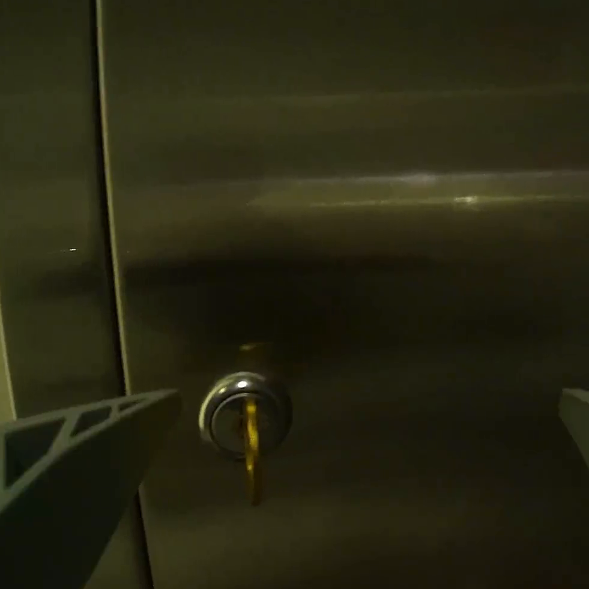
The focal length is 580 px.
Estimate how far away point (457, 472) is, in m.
0.153
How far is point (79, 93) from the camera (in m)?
0.121
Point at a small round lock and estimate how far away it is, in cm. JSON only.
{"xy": [223, 413], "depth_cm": 13.4}
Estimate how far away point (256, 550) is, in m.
0.142
